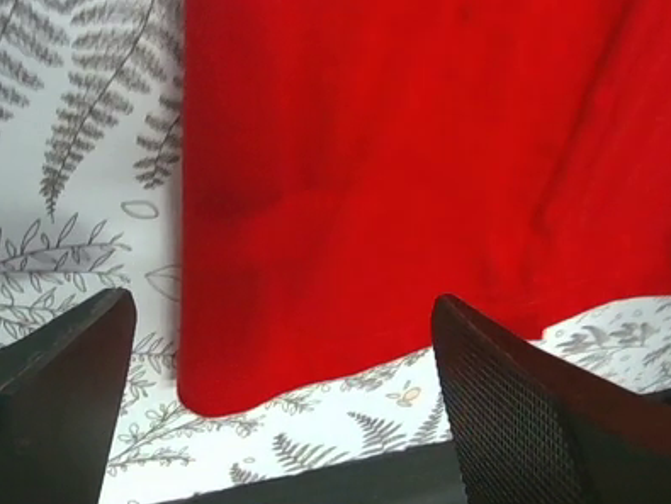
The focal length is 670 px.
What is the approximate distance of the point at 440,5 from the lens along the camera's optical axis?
150 mm

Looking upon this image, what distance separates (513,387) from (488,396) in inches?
0.49

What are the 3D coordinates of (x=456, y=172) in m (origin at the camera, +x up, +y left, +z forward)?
(0.022, -0.033, 0.185)

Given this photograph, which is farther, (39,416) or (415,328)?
(415,328)

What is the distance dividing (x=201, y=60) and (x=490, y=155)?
90 mm

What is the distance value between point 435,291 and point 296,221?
66 mm

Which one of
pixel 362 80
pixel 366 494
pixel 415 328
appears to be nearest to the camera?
pixel 362 80

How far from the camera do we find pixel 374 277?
0.197 m

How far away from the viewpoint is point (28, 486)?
0.089 metres

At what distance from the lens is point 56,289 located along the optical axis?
15.6 cm

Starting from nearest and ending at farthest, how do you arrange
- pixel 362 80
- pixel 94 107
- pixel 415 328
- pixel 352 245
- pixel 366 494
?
pixel 94 107
pixel 362 80
pixel 352 245
pixel 415 328
pixel 366 494

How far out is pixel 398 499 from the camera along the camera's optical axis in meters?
0.328

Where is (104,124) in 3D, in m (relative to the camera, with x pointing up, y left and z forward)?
(0.027, 0.048, 0.134)

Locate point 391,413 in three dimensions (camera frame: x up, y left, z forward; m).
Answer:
(-0.064, -0.022, 0.270)

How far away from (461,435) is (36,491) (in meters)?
0.073

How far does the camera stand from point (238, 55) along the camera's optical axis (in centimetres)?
13.4

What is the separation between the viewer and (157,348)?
185 mm

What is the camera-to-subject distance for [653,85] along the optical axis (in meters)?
0.199

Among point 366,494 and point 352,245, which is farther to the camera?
point 366,494

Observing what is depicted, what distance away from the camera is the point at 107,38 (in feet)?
0.404

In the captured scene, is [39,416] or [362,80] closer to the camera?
[39,416]

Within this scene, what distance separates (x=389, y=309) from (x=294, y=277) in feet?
0.137
